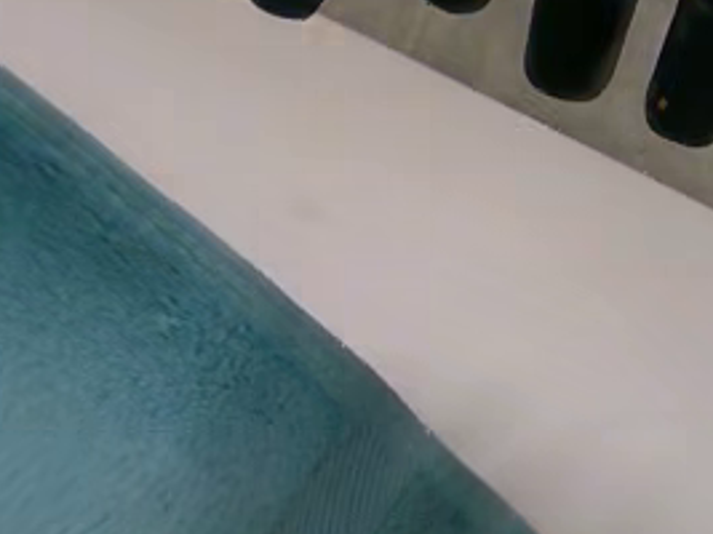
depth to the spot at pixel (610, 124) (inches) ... 23.5
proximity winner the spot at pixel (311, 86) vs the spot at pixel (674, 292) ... spot at pixel (674, 292)
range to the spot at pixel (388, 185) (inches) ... 19.9
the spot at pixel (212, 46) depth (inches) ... 23.1
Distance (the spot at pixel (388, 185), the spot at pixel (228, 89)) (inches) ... 4.2
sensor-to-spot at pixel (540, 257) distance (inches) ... 19.1
